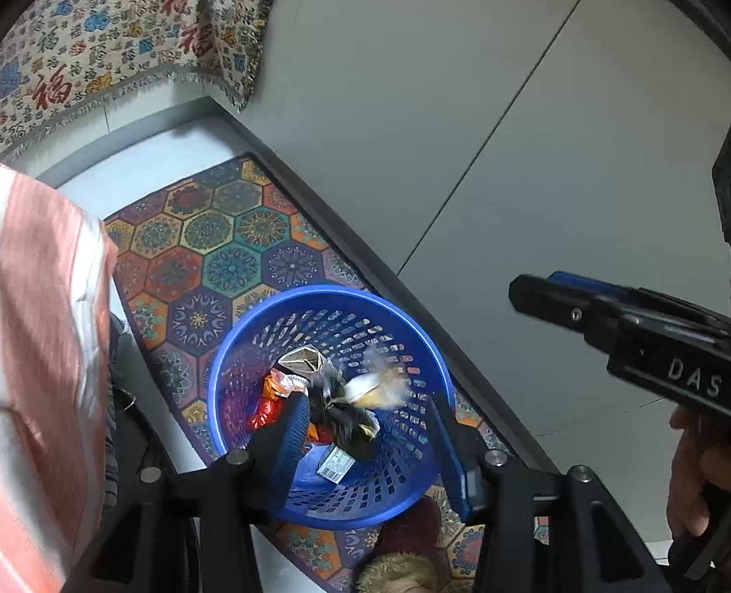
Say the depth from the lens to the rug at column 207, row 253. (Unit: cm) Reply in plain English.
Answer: The rug at column 207, row 253 lies at roughly 57.6 cm from the camera.
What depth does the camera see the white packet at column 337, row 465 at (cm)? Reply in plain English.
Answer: Relative to the camera, the white packet at column 337, row 465 sits at a depth of 39.9 cm.
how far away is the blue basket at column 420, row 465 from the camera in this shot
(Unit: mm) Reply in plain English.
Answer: In camera coordinates, the blue basket at column 420, row 465 has a depth of 288 mm.
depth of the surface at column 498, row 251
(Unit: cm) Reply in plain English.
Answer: Along the camera's viewing axis, the surface at column 498, row 251 is 36.7 cm out.
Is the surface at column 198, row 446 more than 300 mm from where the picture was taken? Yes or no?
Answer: Yes
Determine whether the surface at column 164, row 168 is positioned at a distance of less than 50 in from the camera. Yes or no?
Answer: Yes
